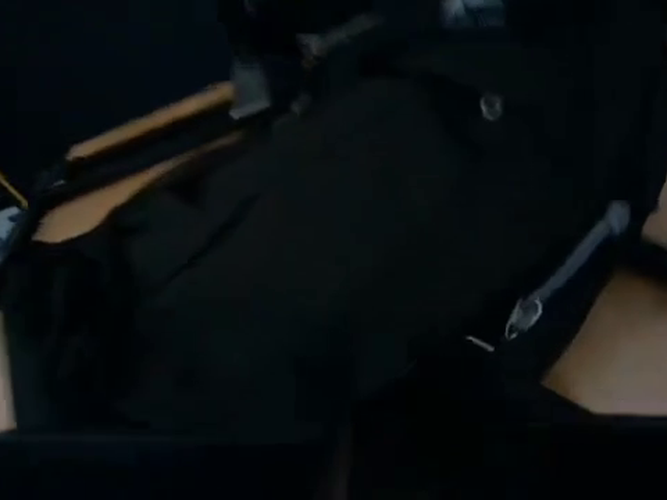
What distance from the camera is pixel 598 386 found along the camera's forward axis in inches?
9.05

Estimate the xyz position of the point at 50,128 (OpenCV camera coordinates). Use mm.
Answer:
(-780, -335, 1229)

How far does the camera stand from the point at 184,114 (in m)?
0.666

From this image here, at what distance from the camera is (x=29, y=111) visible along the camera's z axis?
3.922 ft

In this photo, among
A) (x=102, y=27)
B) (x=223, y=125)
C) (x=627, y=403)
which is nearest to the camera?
(x=627, y=403)

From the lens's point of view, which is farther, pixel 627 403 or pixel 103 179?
pixel 103 179

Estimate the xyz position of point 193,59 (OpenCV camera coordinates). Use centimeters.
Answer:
(-36.3, -49.6, 116.5)

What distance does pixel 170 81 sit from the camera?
3.893 ft

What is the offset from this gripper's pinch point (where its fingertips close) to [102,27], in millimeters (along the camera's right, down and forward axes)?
(-570, -560, 972)

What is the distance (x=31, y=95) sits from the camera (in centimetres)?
116.5

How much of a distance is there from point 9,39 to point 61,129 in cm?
23.9

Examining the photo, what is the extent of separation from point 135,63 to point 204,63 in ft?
0.567

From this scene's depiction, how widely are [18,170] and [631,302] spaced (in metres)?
1.549

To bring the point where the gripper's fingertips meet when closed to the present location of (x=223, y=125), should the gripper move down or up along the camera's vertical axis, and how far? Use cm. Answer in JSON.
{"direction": "up", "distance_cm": 17.9}

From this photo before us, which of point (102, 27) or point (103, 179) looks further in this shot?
point (102, 27)

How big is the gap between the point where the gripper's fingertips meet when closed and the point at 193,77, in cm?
124.7

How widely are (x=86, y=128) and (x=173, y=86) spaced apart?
0.277 meters

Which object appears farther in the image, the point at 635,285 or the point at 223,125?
the point at 223,125

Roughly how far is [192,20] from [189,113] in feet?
1.949

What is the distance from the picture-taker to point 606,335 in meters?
0.248

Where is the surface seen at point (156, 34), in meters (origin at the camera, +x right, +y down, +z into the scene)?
(-0.440, -0.536, 1.112)

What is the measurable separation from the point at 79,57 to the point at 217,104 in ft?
2.372

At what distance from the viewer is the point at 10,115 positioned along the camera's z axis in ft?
3.938

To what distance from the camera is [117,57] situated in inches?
44.48

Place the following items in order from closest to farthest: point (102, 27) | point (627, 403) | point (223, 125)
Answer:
point (627, 403)
point (223, 125)
point (102, 27)

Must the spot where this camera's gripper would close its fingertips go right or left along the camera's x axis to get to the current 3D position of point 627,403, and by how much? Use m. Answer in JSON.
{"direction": "right", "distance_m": 0.135}

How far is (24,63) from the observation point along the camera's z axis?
1.112 m
